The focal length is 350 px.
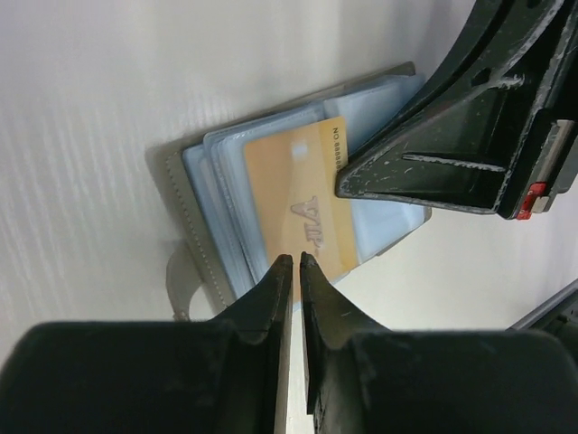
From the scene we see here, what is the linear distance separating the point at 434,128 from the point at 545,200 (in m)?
0.063

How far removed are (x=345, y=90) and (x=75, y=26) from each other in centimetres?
11.9

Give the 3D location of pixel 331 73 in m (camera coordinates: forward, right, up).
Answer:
(0.180, 0.020, 0.073)

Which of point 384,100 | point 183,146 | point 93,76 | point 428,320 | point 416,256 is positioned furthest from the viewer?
point 428,320

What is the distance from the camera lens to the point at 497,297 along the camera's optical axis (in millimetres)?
340

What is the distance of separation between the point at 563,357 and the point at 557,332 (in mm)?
483

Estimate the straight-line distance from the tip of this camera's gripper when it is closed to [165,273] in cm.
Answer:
5.6

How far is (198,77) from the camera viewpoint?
143mm

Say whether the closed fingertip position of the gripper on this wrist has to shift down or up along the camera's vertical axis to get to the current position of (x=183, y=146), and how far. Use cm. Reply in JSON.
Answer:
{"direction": "up", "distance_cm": 4.9}

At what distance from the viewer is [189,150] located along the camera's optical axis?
0.142m

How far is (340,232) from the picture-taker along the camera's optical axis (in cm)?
18.9

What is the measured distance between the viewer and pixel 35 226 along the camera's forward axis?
0.123 metres

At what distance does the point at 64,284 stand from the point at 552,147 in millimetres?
208

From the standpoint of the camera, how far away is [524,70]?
0.496ft

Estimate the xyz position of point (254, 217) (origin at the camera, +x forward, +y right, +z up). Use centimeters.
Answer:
(15.9, -1.8, 0.0)

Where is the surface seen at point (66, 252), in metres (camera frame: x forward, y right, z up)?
(0.129, -0.084, -0.013)

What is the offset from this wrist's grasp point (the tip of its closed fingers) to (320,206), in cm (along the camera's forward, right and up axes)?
(2.8, 1.2, 2.5)

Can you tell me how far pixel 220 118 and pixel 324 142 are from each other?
5.0cm

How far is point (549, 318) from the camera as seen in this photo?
416 mm

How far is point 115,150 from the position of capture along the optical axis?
132 mm

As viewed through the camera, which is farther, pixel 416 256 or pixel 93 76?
pixel 416 256

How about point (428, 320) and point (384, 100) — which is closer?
point (384, 100)

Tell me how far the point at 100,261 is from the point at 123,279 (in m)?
0.012

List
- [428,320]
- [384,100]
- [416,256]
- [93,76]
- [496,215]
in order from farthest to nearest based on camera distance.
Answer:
1. [496,215]
2. [428,320]
3. [416,256]
4. [384,100]
5. [93,76]

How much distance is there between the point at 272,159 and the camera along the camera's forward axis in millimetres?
157

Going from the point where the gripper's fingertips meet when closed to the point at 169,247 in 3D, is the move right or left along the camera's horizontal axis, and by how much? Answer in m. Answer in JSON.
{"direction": "left", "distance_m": 0.054}

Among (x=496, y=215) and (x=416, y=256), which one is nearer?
(x=416, y=256)
